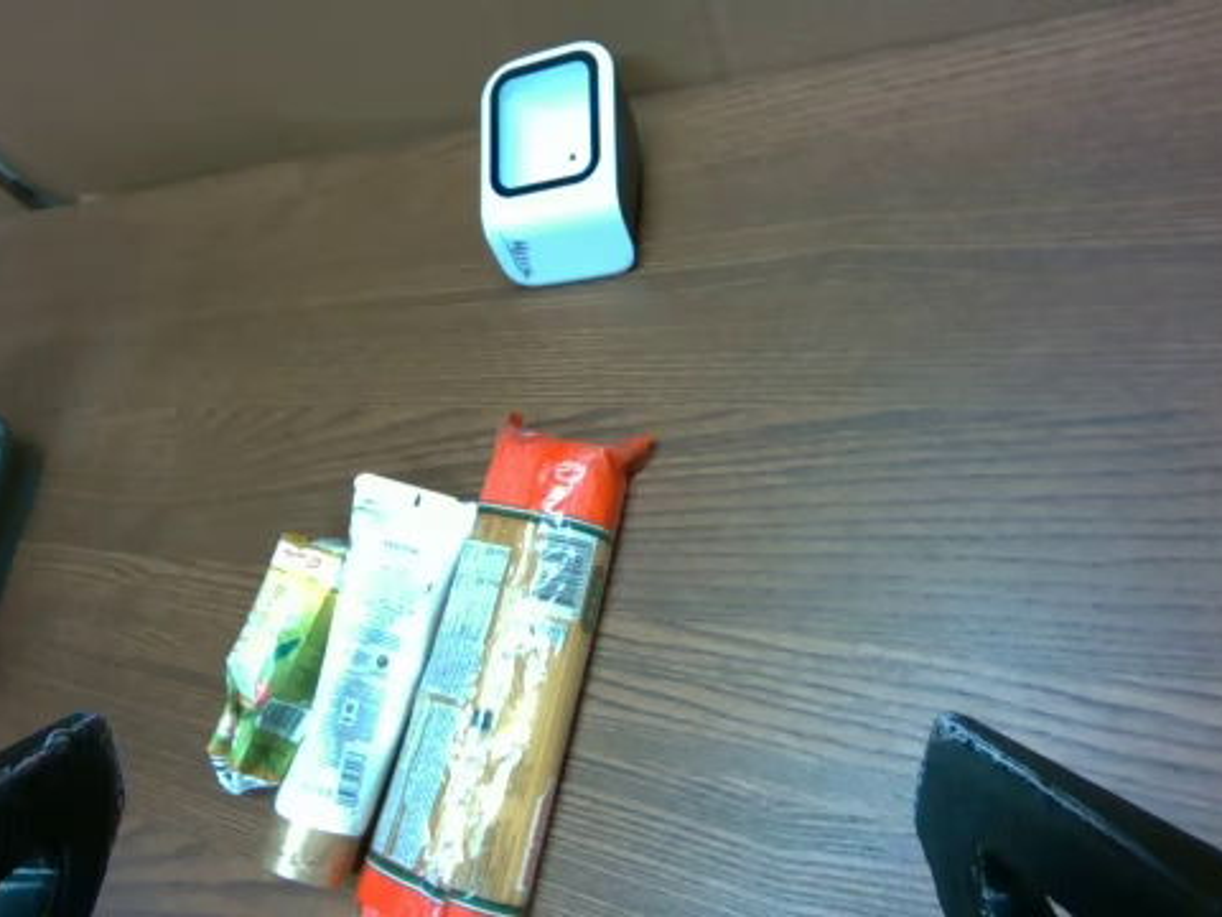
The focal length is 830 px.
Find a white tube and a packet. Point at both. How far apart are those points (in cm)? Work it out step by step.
White tube: at (411, 523), depth ≈ 46.7 cm
Packet: at (276, 658), depth ≈ 44.6 cm
Offset in the image plane ≈ 10.0 cm
Depth offset = 46.7 - 44.6 = 2.1 cm
Total distance = √(offset in the image plane² + depth offset²) = √(10.0² + 2.1²) = 10.2 cm
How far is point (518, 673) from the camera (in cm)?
40.0
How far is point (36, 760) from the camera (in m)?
0.08
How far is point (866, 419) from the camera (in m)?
0.42
